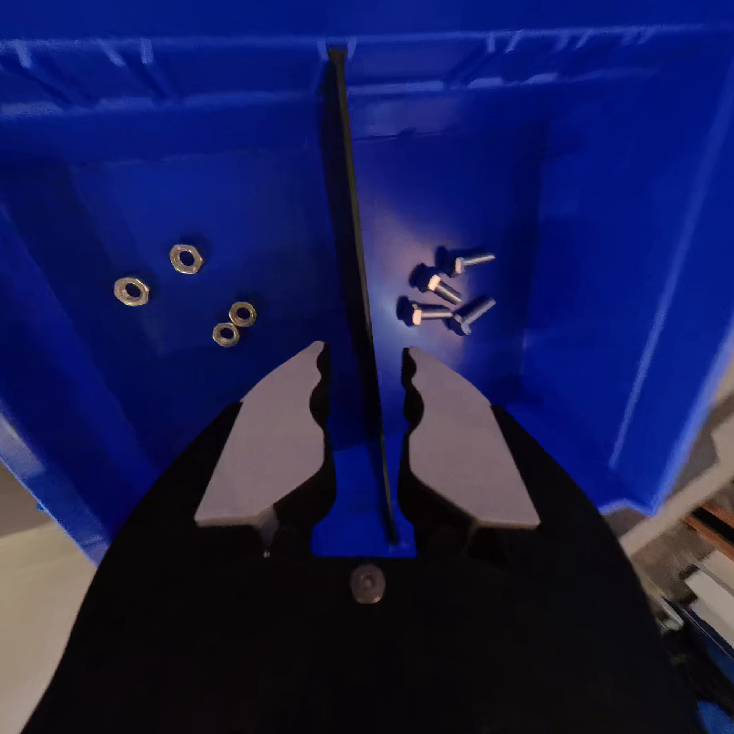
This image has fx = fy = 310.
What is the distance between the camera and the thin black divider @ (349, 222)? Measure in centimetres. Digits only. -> 10.5
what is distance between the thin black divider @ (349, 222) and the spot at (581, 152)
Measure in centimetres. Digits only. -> 13.9
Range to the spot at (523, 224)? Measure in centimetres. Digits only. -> 19.0
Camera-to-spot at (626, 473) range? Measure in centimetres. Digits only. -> 17.8
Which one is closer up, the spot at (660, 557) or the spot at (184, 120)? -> spot at (184, 120)
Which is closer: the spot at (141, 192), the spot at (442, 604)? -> spot at (442, 604)
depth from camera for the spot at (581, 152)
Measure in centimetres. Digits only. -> 15.6
